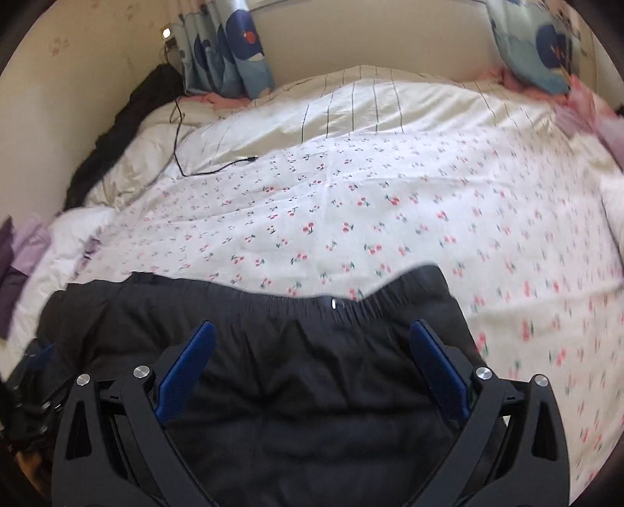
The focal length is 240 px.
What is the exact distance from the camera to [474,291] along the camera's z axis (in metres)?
0.182

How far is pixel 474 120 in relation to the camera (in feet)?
1.245

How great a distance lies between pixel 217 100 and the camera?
2.282 ft

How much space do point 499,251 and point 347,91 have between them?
534 millimetres

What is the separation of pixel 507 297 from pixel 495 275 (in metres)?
0.026

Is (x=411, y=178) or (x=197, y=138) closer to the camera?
(x=411, y=178)

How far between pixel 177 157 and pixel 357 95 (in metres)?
0.526

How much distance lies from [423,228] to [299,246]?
14.3 cm

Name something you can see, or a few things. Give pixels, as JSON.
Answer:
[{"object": "gathered hem", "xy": [312, 307]}]

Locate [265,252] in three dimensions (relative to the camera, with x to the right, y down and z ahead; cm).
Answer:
(-5.2, -0.3, 27.9)

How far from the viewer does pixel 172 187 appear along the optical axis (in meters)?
0.495

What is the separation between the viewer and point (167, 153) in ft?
1.927

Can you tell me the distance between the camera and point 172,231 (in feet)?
1.269

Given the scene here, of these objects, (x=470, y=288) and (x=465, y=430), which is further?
(x=470, y=288)

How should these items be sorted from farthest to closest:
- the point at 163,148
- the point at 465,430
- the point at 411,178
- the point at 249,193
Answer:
the point at 163,148, the point at 249,193, the point at 411,178, the point at 465,430

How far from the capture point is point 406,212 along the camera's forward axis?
27.0cm

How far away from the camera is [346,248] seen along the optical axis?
25.8 centimetres

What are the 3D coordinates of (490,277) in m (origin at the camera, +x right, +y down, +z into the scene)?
(0.174, 0.022, 0.183)
